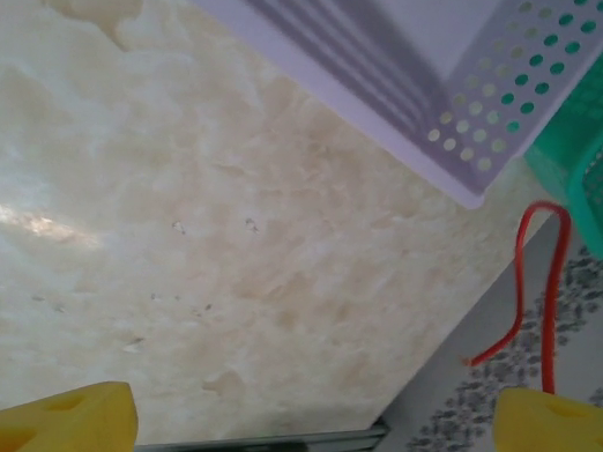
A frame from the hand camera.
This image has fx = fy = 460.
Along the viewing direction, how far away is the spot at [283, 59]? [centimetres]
16.0 cm
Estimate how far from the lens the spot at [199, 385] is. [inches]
14.7 in
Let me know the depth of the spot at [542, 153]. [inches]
13.7 in
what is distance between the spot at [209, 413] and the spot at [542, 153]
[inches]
14.0 in
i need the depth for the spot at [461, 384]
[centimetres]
68.0 cm
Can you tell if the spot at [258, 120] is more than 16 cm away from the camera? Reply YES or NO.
YES
